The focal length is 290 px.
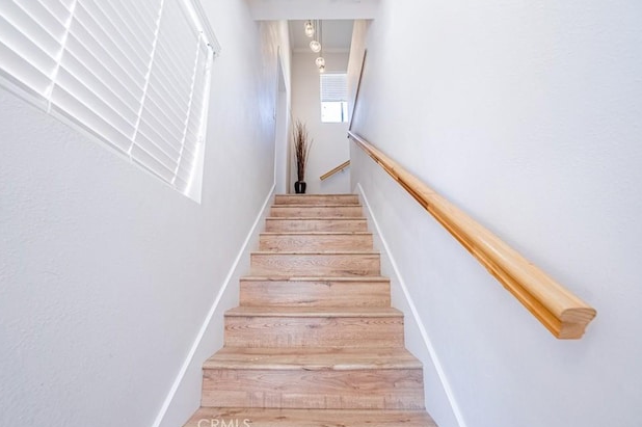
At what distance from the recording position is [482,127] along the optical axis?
809 mm

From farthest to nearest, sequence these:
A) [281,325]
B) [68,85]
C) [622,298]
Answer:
[281,325] > [68,85] > [622,298]

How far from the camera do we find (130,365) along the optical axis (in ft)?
2.60

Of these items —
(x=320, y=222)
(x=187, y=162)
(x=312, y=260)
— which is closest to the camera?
(x=187, y=162)

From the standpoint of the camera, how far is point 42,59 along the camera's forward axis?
573mm

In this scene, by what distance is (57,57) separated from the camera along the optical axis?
60cm

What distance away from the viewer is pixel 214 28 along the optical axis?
1.47 metres

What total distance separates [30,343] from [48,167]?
0.32m

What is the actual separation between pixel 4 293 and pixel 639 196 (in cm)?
99

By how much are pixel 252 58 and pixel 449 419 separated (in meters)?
2.53

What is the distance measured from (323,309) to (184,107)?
1159 millimetres

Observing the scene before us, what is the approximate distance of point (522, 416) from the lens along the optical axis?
2.16 ft

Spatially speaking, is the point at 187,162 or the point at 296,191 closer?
the point at 187,162

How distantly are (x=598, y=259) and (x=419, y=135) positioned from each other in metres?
0.92

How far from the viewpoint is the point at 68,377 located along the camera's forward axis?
60 cm

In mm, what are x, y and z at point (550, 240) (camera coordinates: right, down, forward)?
(445, 53, 578)

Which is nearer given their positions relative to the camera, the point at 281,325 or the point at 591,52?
the point at 591,52

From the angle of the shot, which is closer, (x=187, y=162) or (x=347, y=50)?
(x=187, y=162)

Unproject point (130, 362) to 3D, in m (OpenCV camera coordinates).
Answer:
(-0.52, 0.40, 0.79)

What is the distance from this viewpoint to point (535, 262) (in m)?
0.61

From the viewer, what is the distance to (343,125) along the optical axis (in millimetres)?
5368

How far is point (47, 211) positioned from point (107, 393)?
462mm

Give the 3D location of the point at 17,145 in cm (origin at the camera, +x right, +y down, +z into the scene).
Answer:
(-52, -12, 50)
